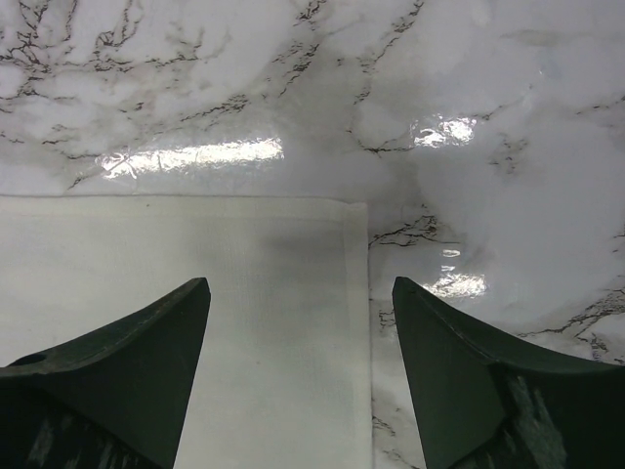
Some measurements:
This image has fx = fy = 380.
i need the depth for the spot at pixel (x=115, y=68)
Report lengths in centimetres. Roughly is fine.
Close to 16cm.
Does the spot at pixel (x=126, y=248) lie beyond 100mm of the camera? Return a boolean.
True
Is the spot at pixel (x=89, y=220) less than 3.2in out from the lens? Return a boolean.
False
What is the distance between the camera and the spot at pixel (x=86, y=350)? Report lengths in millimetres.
I'd say 81mm.
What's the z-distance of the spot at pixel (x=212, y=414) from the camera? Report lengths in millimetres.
The spot at pixel (x=212, y=414) sits about 213mm away.
